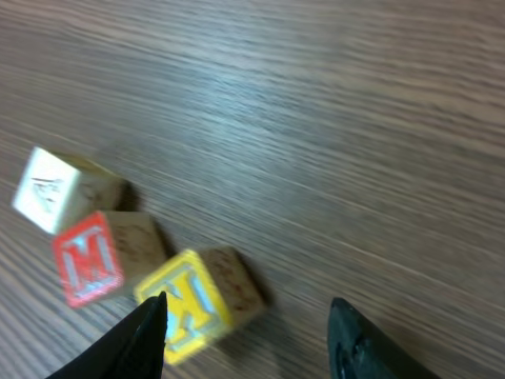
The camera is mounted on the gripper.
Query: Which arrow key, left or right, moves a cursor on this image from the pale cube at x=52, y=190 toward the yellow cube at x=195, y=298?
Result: right
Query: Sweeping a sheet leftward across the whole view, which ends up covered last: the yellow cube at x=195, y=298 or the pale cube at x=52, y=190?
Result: the pale cube
